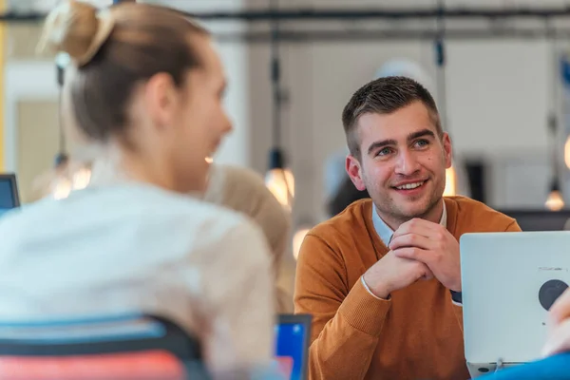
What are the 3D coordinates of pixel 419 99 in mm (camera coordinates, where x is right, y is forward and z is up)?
(340, 3304, 230)

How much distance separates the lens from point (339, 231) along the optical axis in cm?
329

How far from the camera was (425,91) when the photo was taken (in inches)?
132

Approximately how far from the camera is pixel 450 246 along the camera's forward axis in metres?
2.89

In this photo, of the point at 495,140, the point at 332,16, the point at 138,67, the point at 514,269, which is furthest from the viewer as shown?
the point at 495,140

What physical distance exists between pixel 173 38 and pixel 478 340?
108cm

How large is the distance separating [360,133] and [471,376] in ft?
2.76

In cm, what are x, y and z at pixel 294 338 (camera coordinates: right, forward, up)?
(2, 222, -25)

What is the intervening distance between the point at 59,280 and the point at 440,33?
5185 millimetres

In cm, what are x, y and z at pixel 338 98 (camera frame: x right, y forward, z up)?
(54, 1301, 91)

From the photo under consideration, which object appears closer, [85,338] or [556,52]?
[85,338]

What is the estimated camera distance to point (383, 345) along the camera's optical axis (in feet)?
10.2

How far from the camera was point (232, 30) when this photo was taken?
12452 millimetres

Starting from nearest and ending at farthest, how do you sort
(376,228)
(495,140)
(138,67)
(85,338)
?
(85,338) < (138,67) < (376,228) < (495,140)

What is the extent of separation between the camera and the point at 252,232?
1.66 m

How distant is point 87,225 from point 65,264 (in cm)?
6

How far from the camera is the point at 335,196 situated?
5.95m

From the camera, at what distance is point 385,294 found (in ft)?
9.52

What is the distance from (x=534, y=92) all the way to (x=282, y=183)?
6237 mm

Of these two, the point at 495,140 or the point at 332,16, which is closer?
the point at 332,16

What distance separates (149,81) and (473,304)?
1.06 m

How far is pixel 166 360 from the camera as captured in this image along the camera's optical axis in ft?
4.70
